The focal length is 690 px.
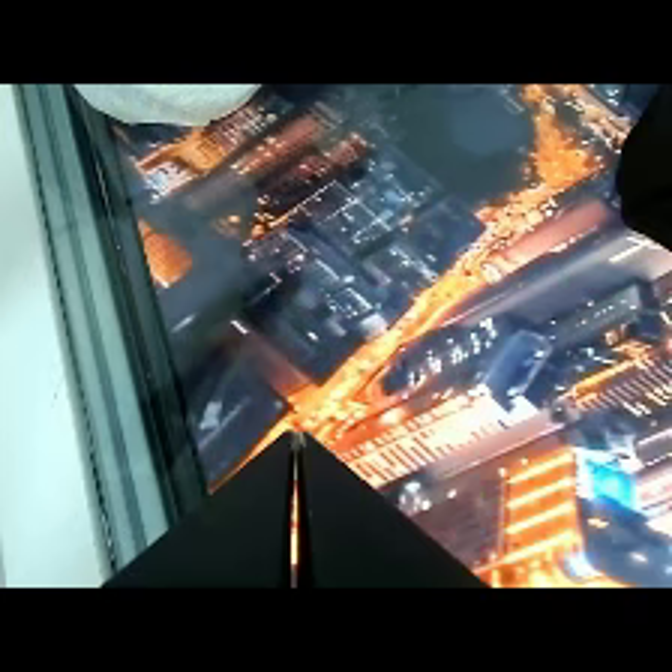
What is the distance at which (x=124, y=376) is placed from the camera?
0.488 m

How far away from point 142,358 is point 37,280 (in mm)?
125

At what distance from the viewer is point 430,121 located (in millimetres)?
503

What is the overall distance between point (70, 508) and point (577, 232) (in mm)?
378

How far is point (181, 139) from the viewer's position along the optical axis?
1.834ft

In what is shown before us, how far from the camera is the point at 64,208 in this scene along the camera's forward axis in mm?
563

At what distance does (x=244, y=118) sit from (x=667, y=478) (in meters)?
0.398

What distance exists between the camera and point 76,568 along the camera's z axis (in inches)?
17.48

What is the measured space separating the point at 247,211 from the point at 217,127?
9.1 cm

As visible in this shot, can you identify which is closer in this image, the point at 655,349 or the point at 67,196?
the point at 655,349

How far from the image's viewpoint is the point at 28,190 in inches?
22.91

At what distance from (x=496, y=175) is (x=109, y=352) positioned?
0.300m

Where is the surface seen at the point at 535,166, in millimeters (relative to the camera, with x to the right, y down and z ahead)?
(165, -140, 466)

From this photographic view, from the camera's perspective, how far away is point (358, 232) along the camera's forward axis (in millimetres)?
482

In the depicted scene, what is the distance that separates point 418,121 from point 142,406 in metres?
0.288

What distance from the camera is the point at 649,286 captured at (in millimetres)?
414

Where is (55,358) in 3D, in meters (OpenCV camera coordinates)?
(-0.175, -0.011, 0.510)

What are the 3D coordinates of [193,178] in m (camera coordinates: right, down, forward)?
(-0.077, -0.153, 0.540)

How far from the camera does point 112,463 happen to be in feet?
1.522
